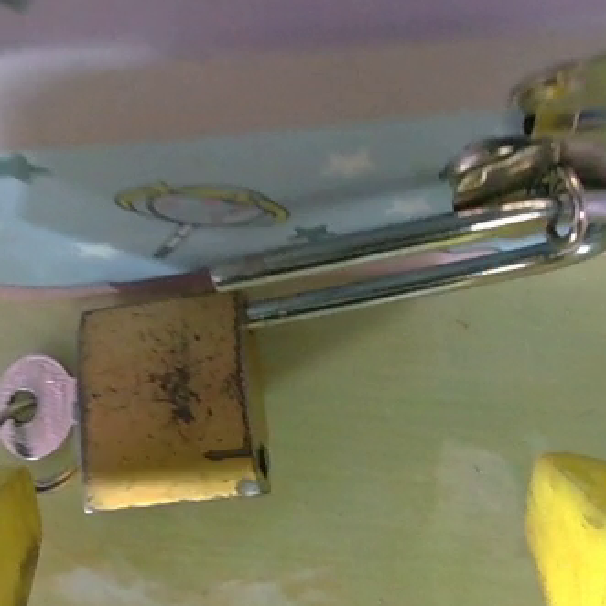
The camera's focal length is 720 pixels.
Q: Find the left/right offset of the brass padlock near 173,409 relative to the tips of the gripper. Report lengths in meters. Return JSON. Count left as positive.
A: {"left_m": 0.015}
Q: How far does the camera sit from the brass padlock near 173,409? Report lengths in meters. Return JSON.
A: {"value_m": 0.101}
